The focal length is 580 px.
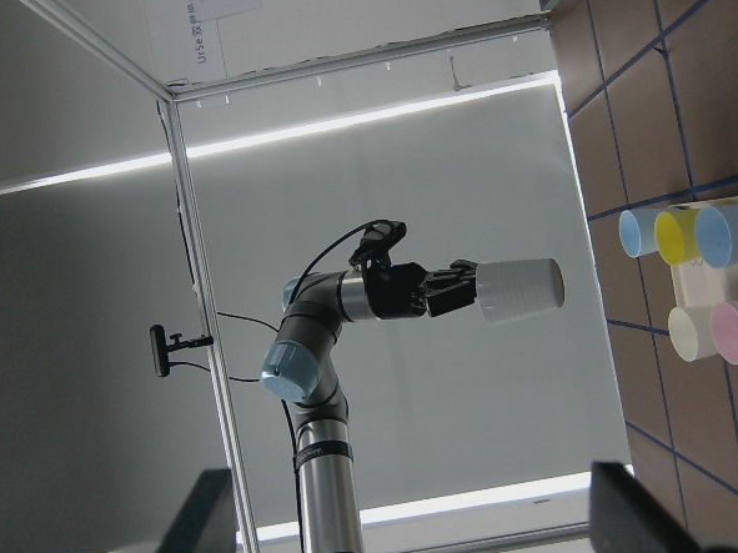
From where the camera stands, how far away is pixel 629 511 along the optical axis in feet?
0.41

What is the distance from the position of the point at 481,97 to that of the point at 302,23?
0.78 metres

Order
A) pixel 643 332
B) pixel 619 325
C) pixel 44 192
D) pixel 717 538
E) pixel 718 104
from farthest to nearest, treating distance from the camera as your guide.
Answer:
pixel 44 192 > pixel 619 325 > pixel 643 332 > pixel 717 538 > pixel 718 104

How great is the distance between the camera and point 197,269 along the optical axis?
1365 mm

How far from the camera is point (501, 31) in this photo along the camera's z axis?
1.36m

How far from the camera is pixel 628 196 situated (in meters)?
1.10

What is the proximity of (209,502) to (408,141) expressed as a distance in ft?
7.15

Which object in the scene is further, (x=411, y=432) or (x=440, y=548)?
(x=411, y=432)

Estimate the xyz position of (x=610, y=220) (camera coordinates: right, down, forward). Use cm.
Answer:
(50.2, -11.7, 121.0)

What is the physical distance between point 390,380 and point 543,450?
0.64 metres

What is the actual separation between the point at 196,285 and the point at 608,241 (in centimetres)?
93.2

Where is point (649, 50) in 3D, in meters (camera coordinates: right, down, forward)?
(0.445, -0.358, 0.916)

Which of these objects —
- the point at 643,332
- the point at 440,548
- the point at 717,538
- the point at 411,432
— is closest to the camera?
the point at 717,538

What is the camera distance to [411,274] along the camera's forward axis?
791mm

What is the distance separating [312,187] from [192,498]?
2.19 m

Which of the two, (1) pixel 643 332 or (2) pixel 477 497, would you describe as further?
(2) pixel 477 497

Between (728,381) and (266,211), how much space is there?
175.8 centimetres

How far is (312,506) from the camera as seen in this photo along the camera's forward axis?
747mm

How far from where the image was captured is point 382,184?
224.4 centimetres

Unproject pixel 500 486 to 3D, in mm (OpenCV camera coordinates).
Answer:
(504, 808, 2247)

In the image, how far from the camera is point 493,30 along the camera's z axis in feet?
4.46

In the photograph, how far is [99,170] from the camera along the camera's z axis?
7.794 ft
